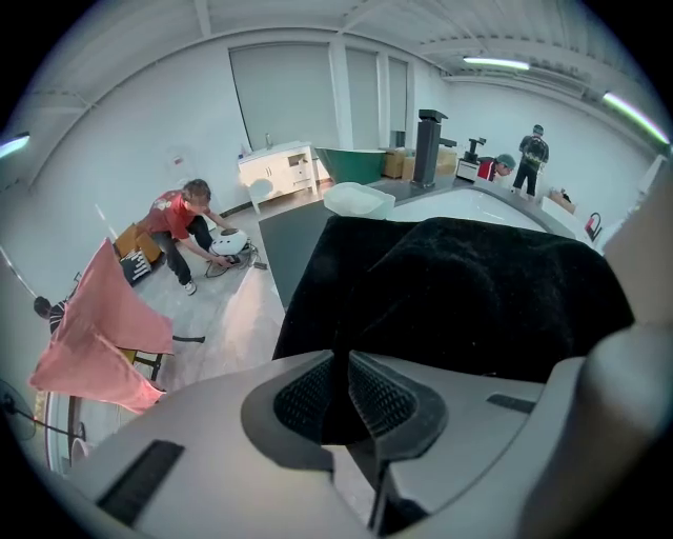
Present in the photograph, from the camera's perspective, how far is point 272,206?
220.5 cm

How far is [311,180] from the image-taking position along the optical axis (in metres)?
2.19

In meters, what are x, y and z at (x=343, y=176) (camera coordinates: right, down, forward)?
(0.052, -1.529, 2.321)

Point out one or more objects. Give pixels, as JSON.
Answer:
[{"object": "bag", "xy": [474, 283]}]

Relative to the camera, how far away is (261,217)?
201.9cm

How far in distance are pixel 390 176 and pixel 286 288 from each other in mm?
3232

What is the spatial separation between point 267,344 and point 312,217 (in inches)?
35.48

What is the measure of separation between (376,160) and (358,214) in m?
2.82

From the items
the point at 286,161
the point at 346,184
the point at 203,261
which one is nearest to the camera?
the point at 346,184

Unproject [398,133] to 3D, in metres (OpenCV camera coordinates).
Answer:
(1.357, -3.262, 2.916)

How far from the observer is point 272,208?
2.16m

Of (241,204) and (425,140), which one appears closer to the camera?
(425,140)

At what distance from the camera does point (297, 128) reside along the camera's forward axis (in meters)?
2.02

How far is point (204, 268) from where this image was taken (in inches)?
54.94

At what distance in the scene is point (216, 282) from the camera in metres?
1.25

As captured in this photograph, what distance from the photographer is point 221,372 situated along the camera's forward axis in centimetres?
74.8

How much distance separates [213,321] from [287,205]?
180.2 cm

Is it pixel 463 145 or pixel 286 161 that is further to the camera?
pixel 463 145
